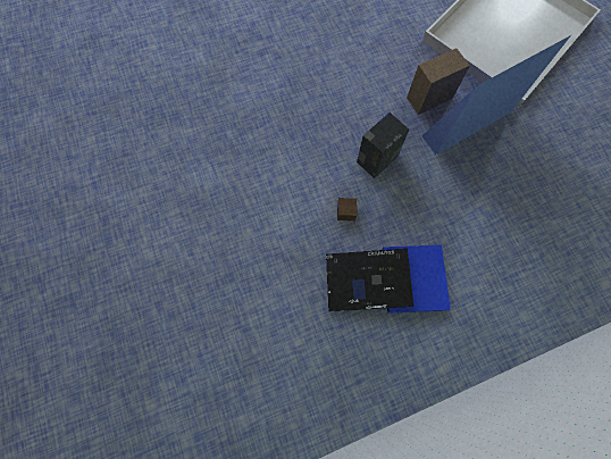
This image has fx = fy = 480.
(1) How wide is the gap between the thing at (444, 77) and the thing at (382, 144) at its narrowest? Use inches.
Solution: Approx. 3.2 inches
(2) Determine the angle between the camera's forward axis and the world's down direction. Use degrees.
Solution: Approx. 16 degrees
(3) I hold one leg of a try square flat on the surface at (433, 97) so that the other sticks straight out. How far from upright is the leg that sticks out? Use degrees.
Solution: Approx. 90 degrees
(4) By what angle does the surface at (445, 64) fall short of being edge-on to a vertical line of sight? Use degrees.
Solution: Approx. 90 degrees
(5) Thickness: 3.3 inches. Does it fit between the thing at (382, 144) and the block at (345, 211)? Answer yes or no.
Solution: No
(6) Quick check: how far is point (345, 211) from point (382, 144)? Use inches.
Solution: Approx. 4.5 inches
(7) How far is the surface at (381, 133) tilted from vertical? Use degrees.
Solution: Approx. 90 degrees
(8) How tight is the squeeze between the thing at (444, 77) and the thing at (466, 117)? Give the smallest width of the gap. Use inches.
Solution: Approx. 1.3 inches
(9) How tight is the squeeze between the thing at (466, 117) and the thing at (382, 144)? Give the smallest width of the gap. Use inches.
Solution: Approx. 2.2 inches
